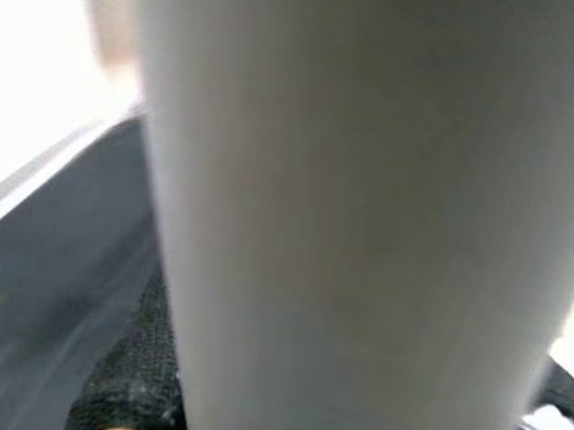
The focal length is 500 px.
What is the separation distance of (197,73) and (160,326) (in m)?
0.04

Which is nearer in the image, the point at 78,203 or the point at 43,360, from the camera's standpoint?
the point at 43,360

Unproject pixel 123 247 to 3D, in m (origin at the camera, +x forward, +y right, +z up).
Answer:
(0.354, -0.120, -0.024)

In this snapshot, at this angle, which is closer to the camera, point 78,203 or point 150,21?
point 150,21

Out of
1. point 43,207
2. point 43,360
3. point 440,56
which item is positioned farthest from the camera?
point 43,207

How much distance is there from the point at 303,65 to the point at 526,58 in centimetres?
2.0

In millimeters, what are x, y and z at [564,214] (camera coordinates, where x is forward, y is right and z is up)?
(52, 28, 0)

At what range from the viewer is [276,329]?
5.8cm

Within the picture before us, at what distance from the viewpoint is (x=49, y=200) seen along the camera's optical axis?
1.336 feet

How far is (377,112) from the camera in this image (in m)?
0.05

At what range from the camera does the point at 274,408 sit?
0.209 ft

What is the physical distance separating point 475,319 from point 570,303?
16 mm

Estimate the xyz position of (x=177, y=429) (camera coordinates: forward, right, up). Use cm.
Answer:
(6.3, -1.4, -2.8)

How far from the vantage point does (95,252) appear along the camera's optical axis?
0.35 metres

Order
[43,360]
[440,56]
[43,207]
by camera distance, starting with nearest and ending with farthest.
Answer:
[440,56]
[43,360]
[43,207]

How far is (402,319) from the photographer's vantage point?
55 mm

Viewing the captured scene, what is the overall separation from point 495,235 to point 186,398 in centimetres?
4.3

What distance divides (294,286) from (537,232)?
0.03m

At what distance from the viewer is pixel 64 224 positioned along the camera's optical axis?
37.9cm

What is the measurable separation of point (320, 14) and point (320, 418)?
0.158 ft

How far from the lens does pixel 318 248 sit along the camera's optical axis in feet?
0.17

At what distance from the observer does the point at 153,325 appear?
6.7 cm

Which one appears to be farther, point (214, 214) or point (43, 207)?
point (43, 207)
